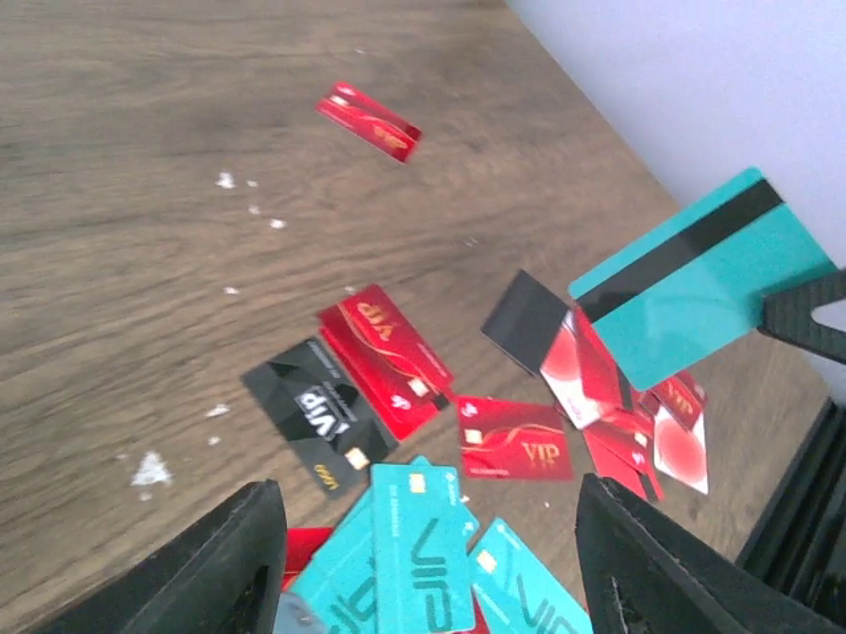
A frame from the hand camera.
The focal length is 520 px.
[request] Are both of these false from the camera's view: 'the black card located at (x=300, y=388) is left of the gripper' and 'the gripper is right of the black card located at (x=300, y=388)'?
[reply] no
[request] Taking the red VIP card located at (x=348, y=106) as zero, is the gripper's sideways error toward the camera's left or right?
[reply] right
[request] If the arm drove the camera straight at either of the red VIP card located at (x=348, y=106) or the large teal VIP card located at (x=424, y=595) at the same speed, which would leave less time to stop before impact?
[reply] the large teal VIP card
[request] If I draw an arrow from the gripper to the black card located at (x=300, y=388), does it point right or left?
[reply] left
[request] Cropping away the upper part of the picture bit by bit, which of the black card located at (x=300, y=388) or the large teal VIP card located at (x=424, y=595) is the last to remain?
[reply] the large teal VIP card
